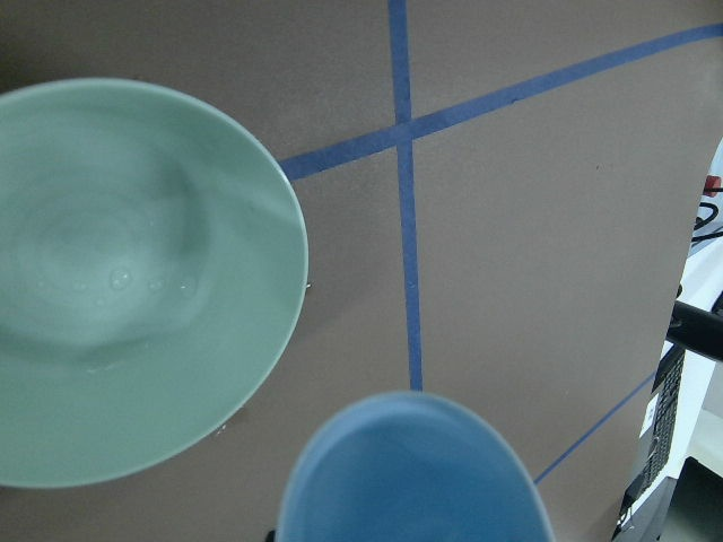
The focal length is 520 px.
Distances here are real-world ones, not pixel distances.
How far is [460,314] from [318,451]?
17.4 centimetres

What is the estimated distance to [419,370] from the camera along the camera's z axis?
1.056 ft

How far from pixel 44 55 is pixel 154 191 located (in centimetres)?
4.9

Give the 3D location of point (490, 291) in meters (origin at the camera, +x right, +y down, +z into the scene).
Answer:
(0.084, 0.015, 0.341)

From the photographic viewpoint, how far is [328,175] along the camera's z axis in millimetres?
225

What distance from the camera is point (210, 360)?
19.1 cm

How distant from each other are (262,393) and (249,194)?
0.11 metres

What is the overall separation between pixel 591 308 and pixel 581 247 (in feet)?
0.26

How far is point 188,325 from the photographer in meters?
0.20

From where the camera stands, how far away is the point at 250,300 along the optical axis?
0.623 ft

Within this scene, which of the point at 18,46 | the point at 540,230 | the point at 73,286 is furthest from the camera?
the point at 540,230

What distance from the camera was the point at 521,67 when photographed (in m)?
0.28

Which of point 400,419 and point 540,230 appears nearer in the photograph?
point 400,419

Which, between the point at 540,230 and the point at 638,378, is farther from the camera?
the point at 638,378

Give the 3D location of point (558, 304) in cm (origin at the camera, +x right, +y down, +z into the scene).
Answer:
(15.5, 2.8, 41.0)

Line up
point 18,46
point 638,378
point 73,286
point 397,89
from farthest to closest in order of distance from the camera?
point 638,378
point 397,89
point 73,286
point 18,46

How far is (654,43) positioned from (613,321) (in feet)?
0.83

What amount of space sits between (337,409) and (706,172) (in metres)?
0.45

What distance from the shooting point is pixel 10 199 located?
15.0 cm

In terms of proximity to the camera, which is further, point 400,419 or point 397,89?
point 397,89

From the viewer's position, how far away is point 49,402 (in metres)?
0.17

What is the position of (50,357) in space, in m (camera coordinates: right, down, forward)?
(-0.104, 0.030, 0.174)

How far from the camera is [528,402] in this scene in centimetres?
44.1
